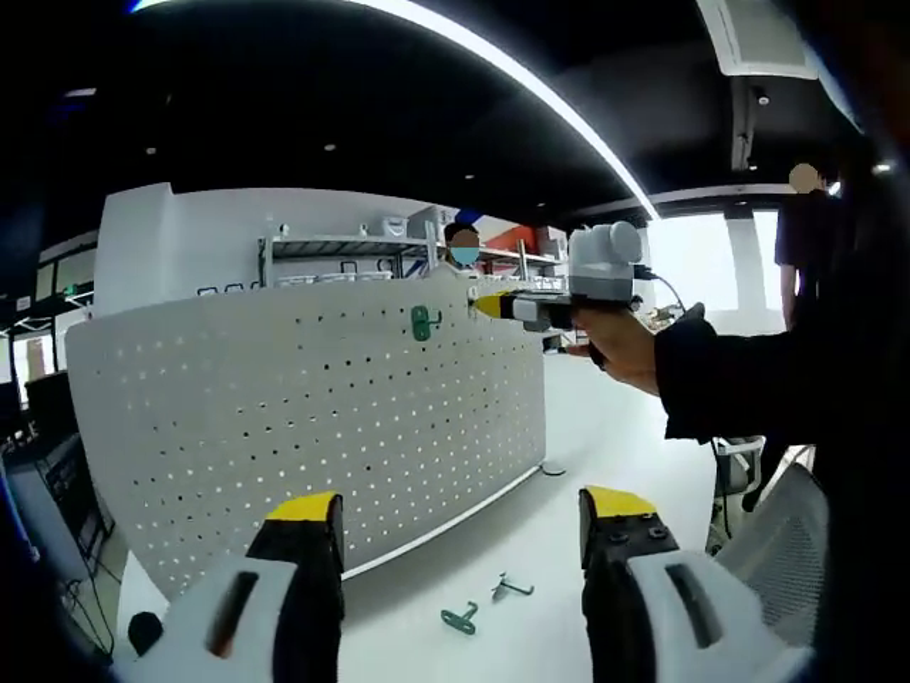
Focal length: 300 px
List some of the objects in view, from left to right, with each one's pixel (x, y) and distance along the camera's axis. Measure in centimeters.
1. metal shelf rack: [272, 251]; 198.9 cm
2. white perforated pegboard: [320, 397]; 29.6 cm
3. green metal hook: [420, 315]; 37.6 cm

